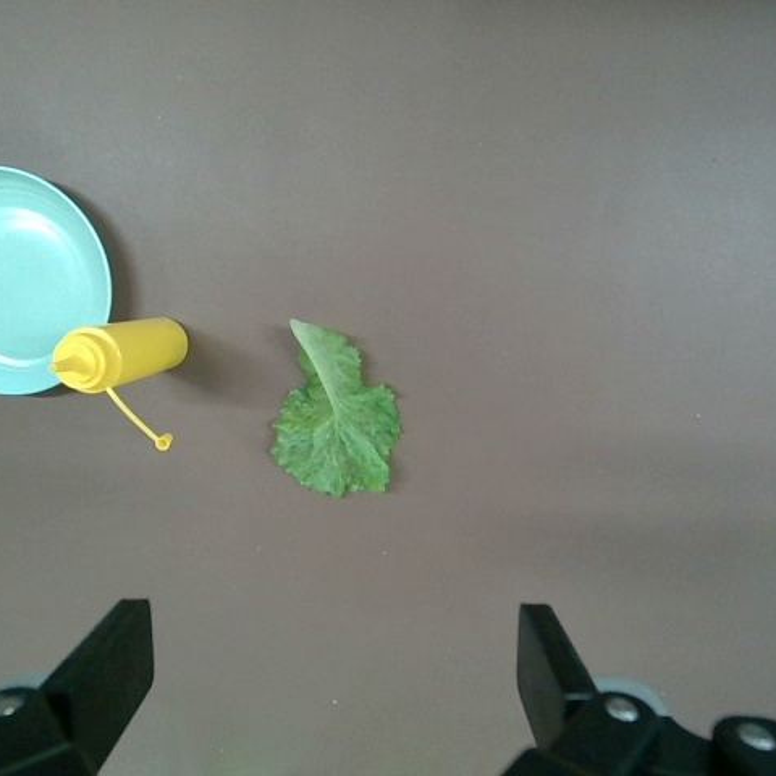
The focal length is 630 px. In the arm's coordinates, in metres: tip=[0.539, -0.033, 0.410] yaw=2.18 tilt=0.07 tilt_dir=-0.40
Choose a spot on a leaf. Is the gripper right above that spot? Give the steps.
Leaf: at (337, 427)
Going straight down, the gripper lands at: (391, 389)
Gap right in the image ~ -0.048 m
Gap up in the image ~ -0.032 m
Image right, in the arm's axes = (cos(yaw), sin(yaw)) = (cos(2.18), sin(2.18)) = (-0.572, 0.820)
Image up, in the arm's axes = (-sin(yaw), cos(yaw)) = (-0.820, -0.572)
Move = gap right * image right + gap up * image up = -0.048 * (-0.572, 0.820) + (-0.032) * (-0.820, -0.572) = (0.054, -0.021) m
Goal = tip + move = (0.539, -0.033) + (0.054, -0.021) = (0.593, -0.054) m
Distance to move = sqrt(0.054**2 + (-0.021)**2) = 0.058 m
Lined up (within 0.02 m)? 0.058 >= 0.02, so no
